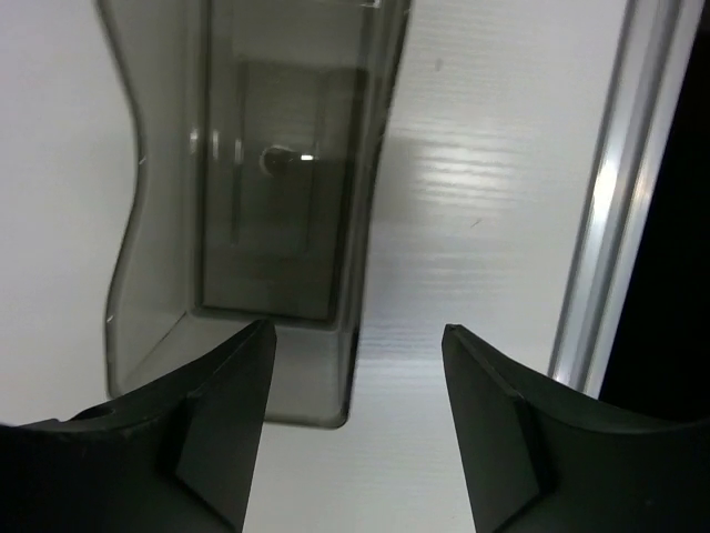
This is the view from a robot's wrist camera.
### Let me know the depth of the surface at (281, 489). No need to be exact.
24 cm

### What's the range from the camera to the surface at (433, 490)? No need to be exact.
24 cm

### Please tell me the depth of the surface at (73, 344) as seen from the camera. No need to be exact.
21 cm

